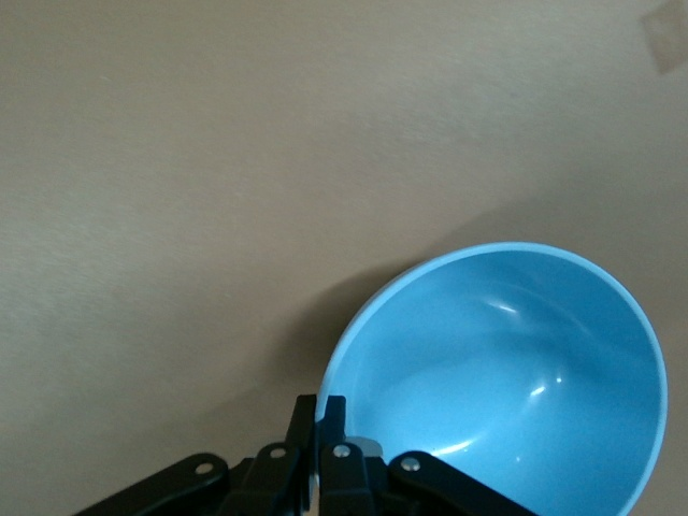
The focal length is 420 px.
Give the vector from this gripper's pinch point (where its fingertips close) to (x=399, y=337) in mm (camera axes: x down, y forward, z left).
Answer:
(-30, 18, -33)

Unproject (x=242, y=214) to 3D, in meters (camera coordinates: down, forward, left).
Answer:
(-0.021, 0.181, 0.046)

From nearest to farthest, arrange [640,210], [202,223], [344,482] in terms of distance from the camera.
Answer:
[344,482], [202,223], [640,210]

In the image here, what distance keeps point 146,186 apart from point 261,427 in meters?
0.120

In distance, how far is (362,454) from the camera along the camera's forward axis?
0.386ft

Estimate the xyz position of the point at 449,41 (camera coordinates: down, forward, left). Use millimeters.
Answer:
(-97, 182, -45)

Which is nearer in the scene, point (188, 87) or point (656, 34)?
point (188, 87)

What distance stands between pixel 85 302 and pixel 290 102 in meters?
0.124

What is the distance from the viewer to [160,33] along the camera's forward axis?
168 mm

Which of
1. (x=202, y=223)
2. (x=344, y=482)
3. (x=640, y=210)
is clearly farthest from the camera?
(x=640, y=210)

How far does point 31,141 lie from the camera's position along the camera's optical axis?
16.8 cm

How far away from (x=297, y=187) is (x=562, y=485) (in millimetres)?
161

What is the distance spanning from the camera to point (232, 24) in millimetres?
171

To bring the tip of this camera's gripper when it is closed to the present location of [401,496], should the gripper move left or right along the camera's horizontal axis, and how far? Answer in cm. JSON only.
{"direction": "right", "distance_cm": 2.4}

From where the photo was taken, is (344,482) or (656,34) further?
(656,34)

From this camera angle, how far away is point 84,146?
0.170m

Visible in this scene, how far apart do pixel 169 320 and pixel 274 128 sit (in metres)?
0.096

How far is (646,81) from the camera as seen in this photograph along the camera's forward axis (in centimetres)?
19.6

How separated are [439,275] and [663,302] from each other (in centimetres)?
13.1

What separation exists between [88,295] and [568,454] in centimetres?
21.2

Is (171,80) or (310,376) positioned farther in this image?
(310,376)

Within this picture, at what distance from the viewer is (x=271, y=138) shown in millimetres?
178

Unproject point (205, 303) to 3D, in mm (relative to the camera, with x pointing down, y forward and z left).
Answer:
(18, 184, 63)

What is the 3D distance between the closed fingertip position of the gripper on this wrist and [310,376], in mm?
33

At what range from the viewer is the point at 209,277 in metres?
0.183

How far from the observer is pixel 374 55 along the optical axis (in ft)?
0.588

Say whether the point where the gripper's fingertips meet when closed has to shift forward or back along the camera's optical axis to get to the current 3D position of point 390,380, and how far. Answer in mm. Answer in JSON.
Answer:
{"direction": "forward", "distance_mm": 20}
